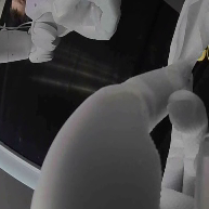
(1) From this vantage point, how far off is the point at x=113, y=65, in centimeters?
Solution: 125.4
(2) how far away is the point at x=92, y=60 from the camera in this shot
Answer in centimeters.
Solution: 124.9
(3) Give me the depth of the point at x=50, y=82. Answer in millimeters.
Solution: 1341
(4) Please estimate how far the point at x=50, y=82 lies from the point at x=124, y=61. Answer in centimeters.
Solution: 67.6
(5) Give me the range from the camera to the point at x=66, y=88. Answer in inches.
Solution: 52.8
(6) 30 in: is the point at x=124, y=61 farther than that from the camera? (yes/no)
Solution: yes
